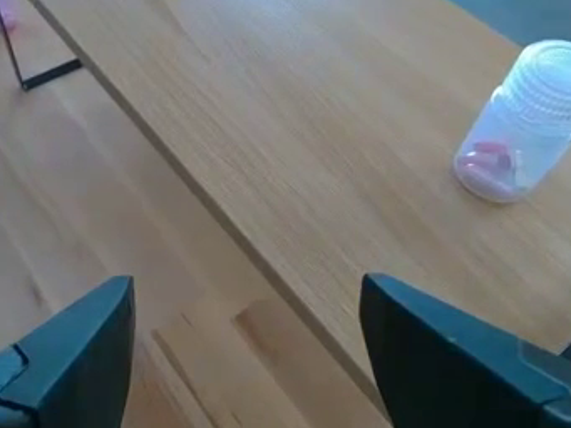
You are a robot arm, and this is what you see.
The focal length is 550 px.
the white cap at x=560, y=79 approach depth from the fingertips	10.0 cm
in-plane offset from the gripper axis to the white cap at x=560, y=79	right by 11.5 cm; up by 3.0 cm
